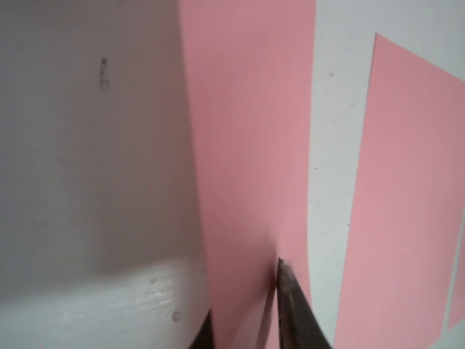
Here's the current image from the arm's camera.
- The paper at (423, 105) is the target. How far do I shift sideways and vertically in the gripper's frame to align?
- right by 14.4 centimetres / up by 4.0 centimetres
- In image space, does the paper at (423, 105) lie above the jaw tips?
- yes
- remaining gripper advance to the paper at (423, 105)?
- around 12.2 centimetres
